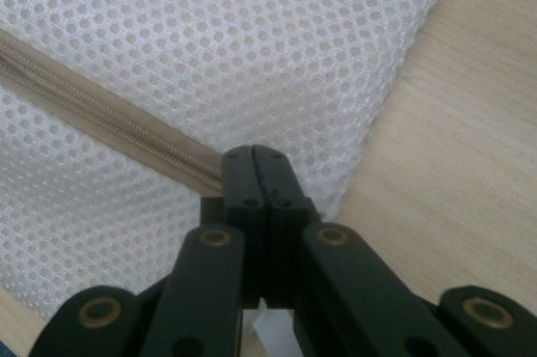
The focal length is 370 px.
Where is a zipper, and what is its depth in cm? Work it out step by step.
Location: (73, 97)
Edges: (27, 95), (48, 59)
Apparent size = √((48 - 27)² + (95 - 59)²) = 42 px
True size ≈ 1.5 cm
Distance = focal length × true size / apparent size = 370 × 1.5 / 42 = 13.2 cm
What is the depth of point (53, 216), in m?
0.13
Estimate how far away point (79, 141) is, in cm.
12.4
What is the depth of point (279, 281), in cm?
7.3
